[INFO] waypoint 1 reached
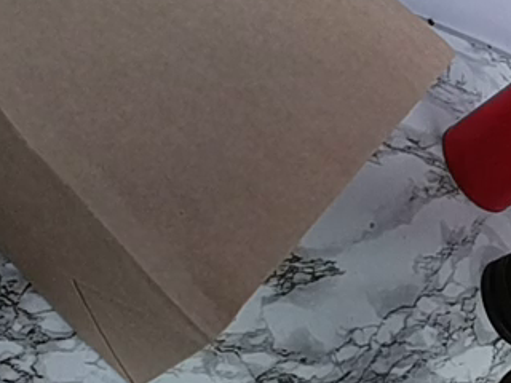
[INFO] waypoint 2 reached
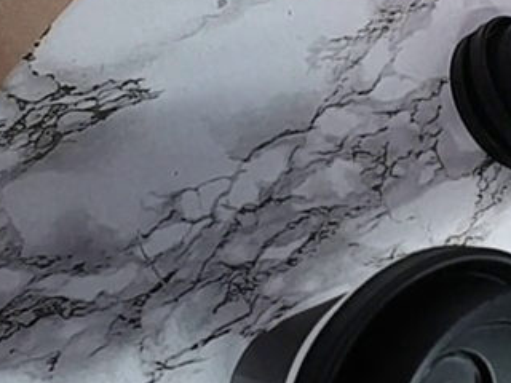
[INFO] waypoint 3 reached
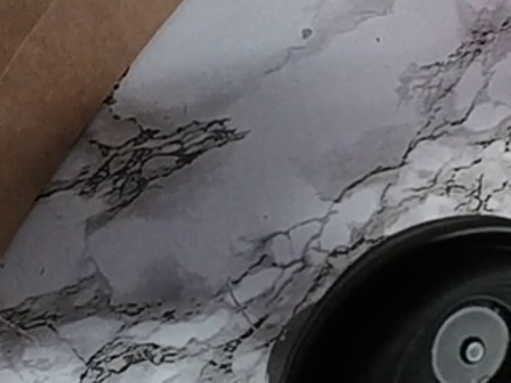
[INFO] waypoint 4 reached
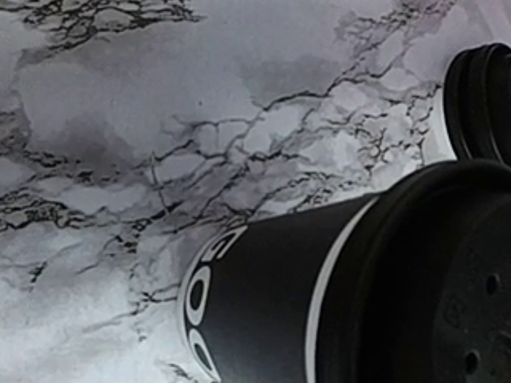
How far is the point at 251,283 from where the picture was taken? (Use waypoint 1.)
Approximately 19.9 cm.
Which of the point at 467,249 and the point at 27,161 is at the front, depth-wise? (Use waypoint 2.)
The point at 467,249.
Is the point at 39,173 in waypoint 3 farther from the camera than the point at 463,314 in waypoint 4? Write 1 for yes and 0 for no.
1
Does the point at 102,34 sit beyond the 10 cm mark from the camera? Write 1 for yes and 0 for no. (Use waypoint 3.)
1
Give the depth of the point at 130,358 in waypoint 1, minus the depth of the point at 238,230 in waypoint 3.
3.4 cm.
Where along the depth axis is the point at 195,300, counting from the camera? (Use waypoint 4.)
Approximately 18.3 cm.
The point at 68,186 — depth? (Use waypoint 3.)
Approximately 20.8 cm.
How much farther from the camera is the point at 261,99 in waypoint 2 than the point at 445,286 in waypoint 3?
14.8 cm.
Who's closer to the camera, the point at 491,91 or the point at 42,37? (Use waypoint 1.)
The point at 42,37.
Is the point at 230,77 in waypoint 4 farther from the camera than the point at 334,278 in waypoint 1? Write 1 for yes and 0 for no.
0
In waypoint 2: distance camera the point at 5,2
Approximately 17.7 cm.
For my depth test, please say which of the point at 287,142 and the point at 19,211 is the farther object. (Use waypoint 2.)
The point at 287,142.
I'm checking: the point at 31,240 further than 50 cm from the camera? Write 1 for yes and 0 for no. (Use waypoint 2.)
0
